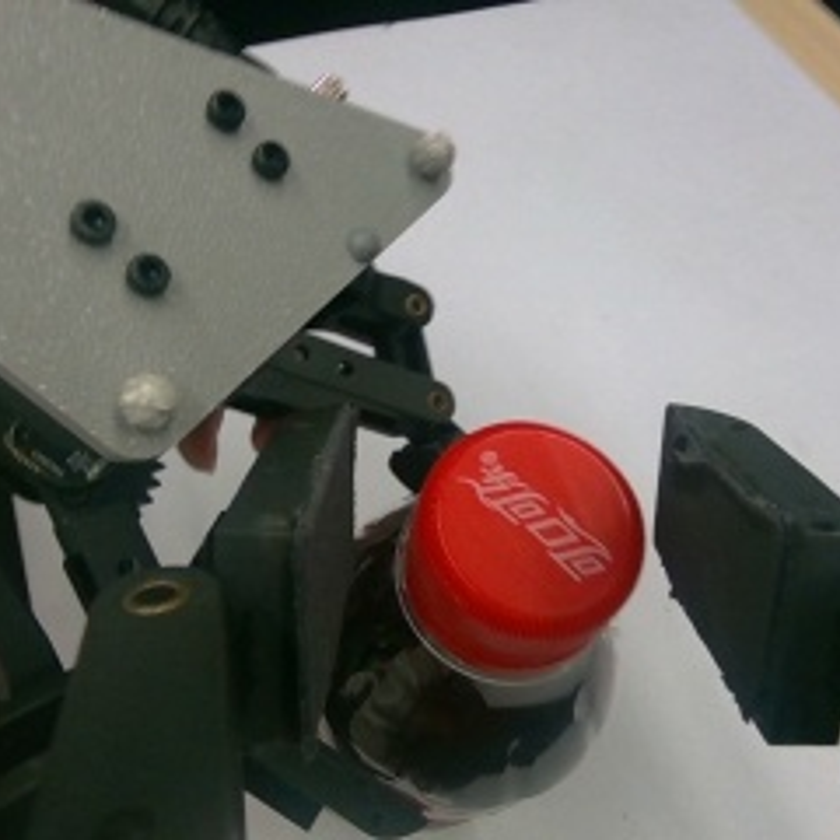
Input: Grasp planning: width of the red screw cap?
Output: Approx. 2.7 centimetres
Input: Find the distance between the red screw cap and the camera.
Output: Approx. 8.4 centimetres
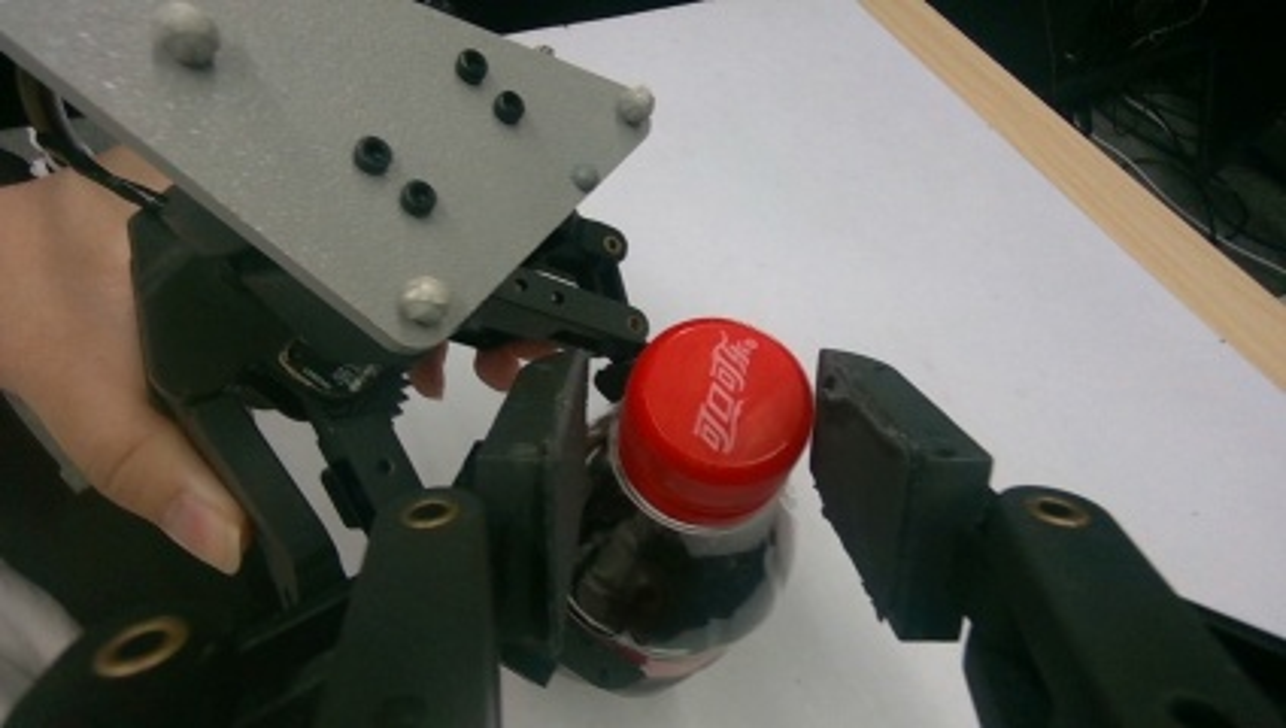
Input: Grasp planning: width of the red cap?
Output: Approx. 3.1 centimetres
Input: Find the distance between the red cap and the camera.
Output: Approx. 11.1 centimetres
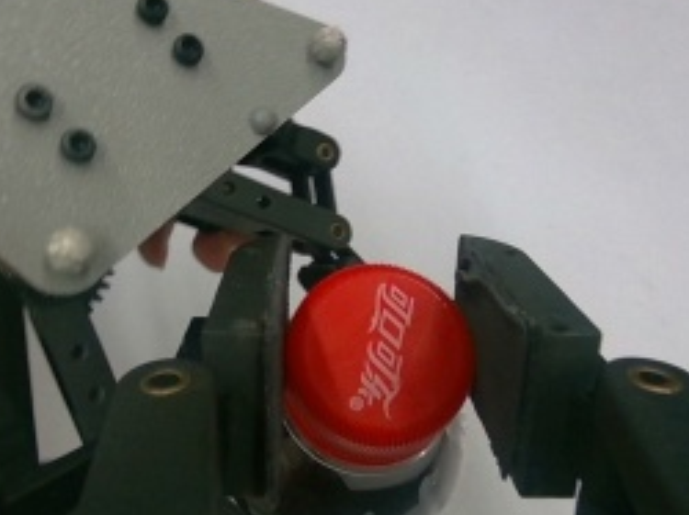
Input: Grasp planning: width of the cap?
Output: Approx. 2.7 centimetres
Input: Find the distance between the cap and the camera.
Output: Approx. 8.6 centimetres
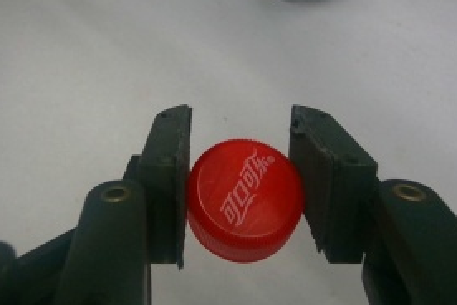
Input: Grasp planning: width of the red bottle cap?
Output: Approx. 2.7 centimetres
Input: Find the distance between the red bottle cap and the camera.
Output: Approx. 8.3 centimetres
